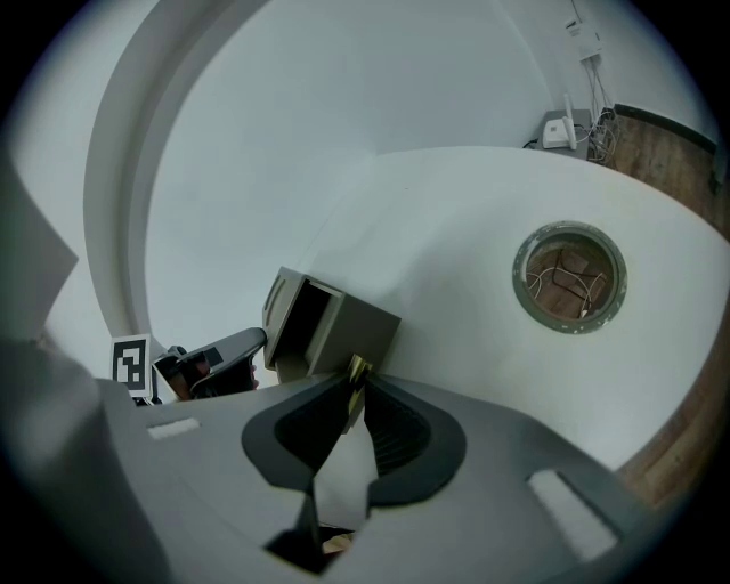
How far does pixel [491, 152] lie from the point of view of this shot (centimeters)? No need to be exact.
About 13 centimeters from the camera.
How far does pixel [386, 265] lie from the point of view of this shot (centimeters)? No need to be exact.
About 19 centimeters from the camera.
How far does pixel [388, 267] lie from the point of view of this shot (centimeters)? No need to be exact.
About 19 centimeters from the camera.
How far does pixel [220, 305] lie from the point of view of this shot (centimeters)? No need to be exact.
About 57 centimeters from the camera.
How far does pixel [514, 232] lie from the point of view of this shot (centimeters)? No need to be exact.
About 10 centimeters from the camera.
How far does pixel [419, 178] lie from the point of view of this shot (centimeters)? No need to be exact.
About 21 centimeters from the camera.
